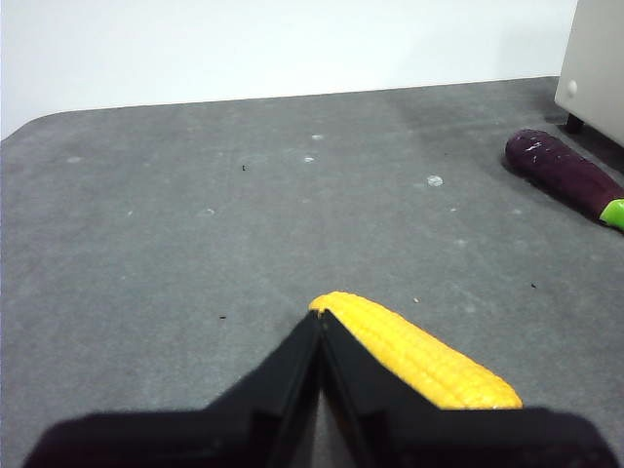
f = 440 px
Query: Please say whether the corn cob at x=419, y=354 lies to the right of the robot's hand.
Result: Yes.
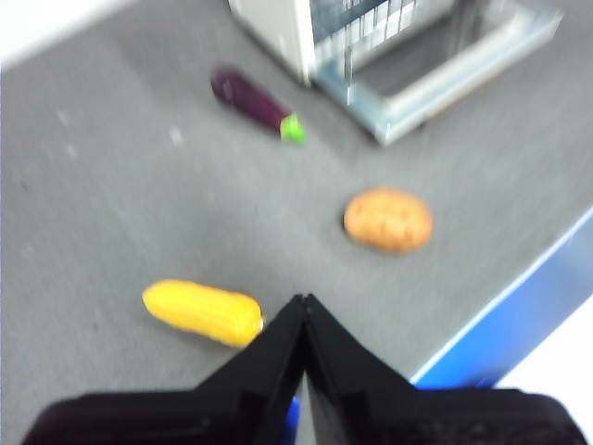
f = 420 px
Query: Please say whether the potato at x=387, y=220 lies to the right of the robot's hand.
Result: Yes.
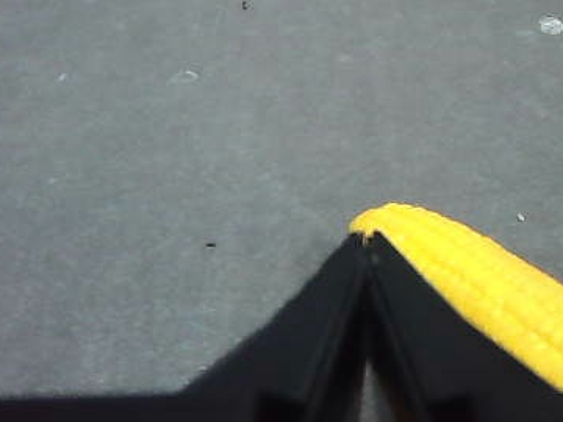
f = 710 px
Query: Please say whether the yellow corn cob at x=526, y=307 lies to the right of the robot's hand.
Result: Yes.
